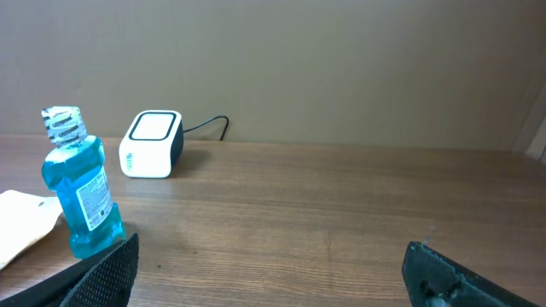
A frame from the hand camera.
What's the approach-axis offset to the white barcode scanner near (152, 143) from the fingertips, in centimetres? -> 36.4 cm.
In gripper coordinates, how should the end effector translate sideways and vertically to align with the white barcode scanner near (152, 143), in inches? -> Move the gripper 8.1 in left and 4.4 in down.
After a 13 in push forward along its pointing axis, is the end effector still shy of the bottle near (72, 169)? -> No.
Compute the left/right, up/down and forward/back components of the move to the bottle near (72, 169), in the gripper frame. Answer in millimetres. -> In the end effector's own frame, reaching the bottle near (72, 169) takes a move of 198 mm left, 58 mm down and 169 mm forward.
